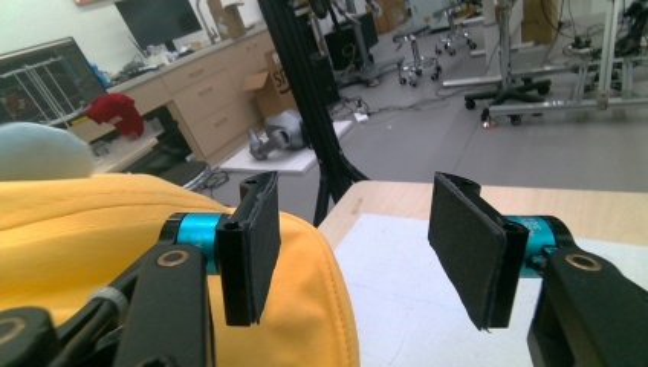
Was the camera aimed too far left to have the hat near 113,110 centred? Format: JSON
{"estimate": "no"}
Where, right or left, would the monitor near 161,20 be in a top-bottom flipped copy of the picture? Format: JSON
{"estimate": "left"}
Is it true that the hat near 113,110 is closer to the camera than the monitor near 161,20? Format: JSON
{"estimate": "yes"}
